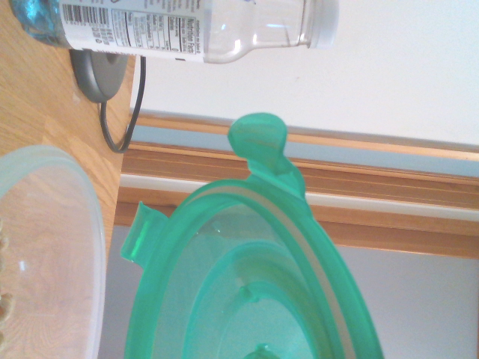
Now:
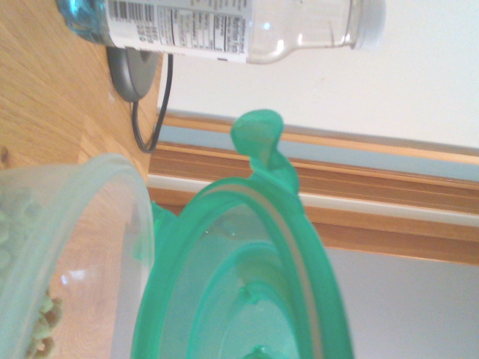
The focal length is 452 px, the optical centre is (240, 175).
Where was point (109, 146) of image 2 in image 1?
[76, 148]
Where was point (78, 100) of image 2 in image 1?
[39, 103]
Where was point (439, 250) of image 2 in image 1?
[422, 244]
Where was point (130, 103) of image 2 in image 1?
[98, 104]
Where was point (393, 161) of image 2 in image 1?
[374, 157]
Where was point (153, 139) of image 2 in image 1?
[125, 139]
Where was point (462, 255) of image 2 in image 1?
[444, 248]
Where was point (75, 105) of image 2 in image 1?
[35, 107]
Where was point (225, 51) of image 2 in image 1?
[181, 51]
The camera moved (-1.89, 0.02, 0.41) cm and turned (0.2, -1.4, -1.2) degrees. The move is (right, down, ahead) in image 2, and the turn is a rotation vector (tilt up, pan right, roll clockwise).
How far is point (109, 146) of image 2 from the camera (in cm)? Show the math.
In image 1: (76, 148)
Lens distortion: small
Corrected for the turn = (76, 148) rotated by (-0.2, 1.4, 1.2) degrees = (89, 147)
Shift in x = 89 − 109 = -20 px
Pixels from centre = 89 − 240 = -151 px
Depth = (focal length × move right − pixels from centre × move ahead) ÷ shift = (452 × (-1.89) − (-151) × 0.41) ÷ (-20) = (-854.28 − (-61.91)) ÷ (-20) = -792.37 ÷ (-20) = 39.6 cm
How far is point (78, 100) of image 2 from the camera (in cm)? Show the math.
In image 1: (39, 103)
Lens distortion: small
Corrected for the turn = (39, 103) rotated by (-0.2, 1.4, 1.2) degrees = (54, 101)
Shift in x = 54 − 78 = -24 px
Pixels from centre = 54 − 240 = -186 px
Depth = (focal length × move right − pixels from centre × move ahead) ÷ shift = (452 × (-1.89) − (-186) × 0.41) ÷ (-24) = (-854.28 − (-76.26)) ÷ (-24) = -778.02 ÷ (-24) = 32.4 cm
